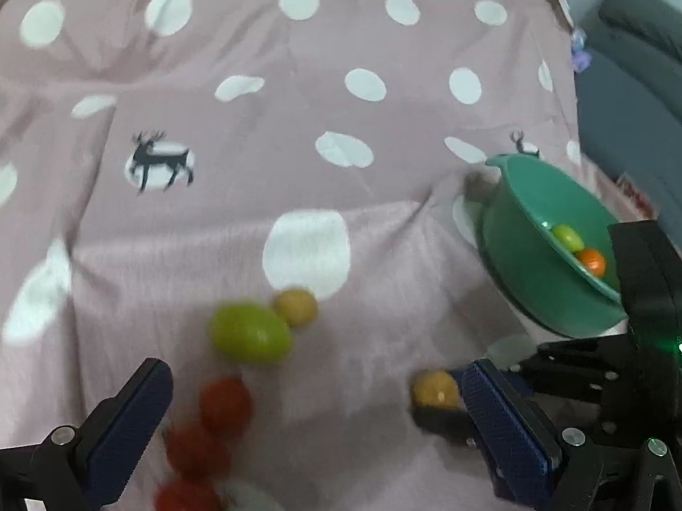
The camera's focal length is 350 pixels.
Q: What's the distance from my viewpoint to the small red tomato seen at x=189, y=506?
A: About 115 millimeters.
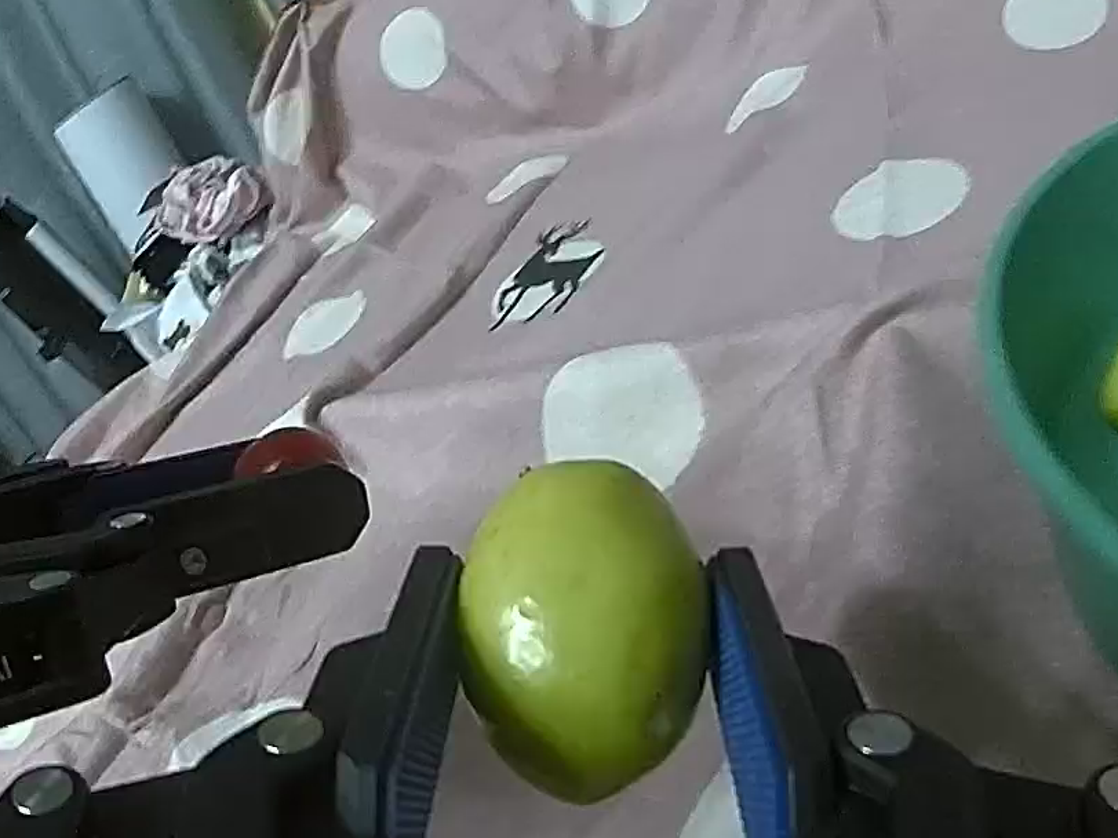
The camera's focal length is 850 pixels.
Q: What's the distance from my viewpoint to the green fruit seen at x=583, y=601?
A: About 99 millimeters.
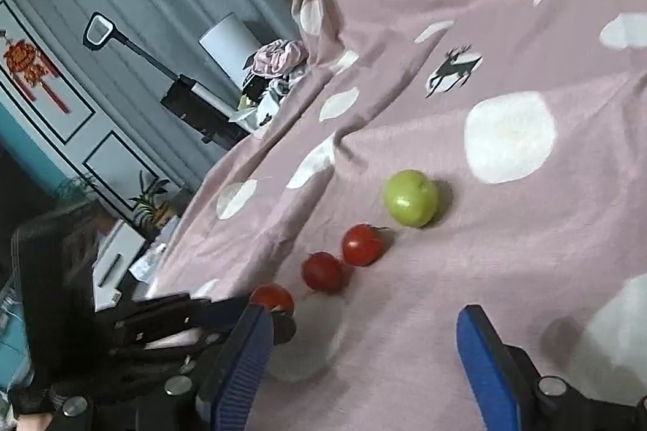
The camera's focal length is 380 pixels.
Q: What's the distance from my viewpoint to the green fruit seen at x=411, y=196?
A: About 238 millimeters.
